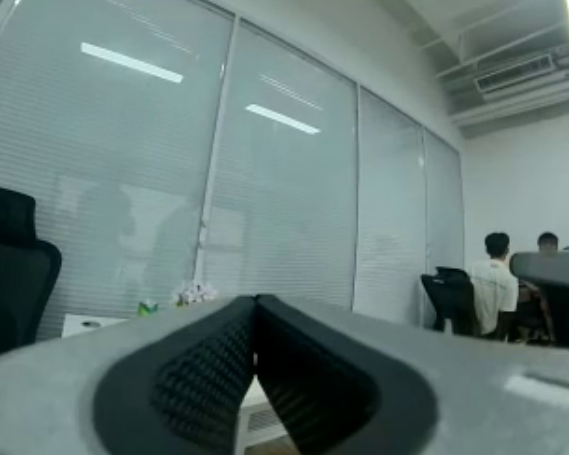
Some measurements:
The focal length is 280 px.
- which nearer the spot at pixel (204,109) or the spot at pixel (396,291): The spot at pixel (204,109)
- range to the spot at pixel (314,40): 168 cm
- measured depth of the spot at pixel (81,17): 81 cm
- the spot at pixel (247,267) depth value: 138 cm
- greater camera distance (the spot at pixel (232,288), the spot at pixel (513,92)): The spot at pixel (513,92)
